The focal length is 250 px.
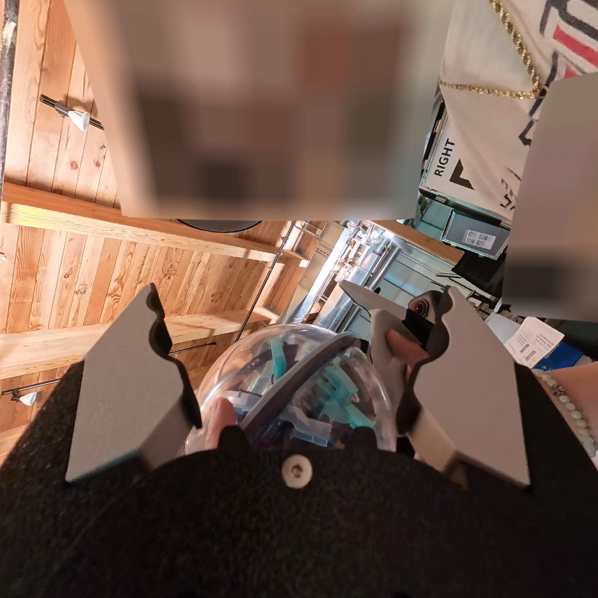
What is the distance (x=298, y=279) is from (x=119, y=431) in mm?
4790

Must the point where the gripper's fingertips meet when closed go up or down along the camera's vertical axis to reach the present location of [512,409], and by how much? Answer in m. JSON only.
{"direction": "down", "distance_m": 0.043}

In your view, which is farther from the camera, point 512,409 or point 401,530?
point 512,409

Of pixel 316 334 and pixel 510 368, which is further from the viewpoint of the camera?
pixel 316 334

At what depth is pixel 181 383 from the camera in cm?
7.2

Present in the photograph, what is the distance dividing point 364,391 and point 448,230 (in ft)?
5.357

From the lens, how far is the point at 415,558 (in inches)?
1.56

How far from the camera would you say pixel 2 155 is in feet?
3.964

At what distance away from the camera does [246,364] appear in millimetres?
173

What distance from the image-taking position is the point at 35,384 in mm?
2456

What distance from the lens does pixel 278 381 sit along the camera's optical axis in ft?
0.462

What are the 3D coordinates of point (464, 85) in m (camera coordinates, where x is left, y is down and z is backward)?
(-0.101, -0.131, -0.154)

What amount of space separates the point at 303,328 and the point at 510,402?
146 mm

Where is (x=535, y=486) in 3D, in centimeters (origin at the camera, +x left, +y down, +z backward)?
(-4.9, 3.9, -5.2)

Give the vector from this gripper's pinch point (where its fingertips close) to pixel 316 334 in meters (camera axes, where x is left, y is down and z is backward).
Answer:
(-0.014, 0.043, -0.044)

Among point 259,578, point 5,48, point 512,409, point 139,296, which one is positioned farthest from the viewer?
point 5,48

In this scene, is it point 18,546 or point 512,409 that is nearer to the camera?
point 18,546

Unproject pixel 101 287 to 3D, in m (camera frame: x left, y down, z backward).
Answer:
(1.920, -0.116, -2.433)

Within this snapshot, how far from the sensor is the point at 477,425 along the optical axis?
0.062 metres

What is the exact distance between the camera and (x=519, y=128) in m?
0.148

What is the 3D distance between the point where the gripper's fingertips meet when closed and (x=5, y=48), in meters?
1.857

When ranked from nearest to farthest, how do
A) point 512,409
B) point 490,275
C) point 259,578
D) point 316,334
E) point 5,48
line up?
1. point 259,578
2. point 512,409
3. point 316,334
4. point 5,48
5. point 490,275

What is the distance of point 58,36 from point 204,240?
1516mm

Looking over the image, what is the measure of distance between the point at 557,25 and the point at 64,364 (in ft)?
10.058

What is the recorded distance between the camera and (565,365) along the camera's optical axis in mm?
509

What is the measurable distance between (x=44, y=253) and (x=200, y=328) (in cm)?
174.9

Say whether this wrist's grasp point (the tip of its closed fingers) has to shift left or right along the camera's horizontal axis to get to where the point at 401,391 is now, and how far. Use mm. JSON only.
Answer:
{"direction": "right", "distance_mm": 88}
